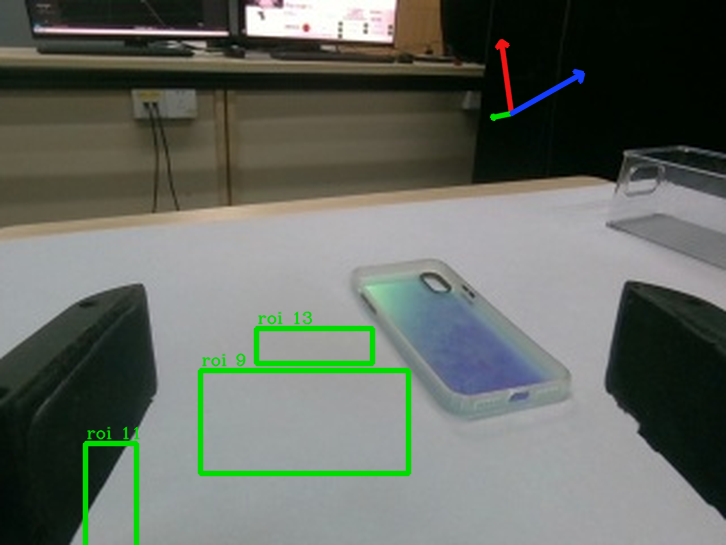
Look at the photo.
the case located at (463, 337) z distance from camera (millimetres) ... 297
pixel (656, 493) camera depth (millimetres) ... 205
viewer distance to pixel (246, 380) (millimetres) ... 248
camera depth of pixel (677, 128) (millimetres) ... 1111
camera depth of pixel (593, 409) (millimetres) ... 249
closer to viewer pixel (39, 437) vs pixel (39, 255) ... pixel (39, 437)
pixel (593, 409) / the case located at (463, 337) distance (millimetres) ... 78
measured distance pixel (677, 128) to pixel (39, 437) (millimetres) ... 1321
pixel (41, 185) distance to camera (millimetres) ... 1262
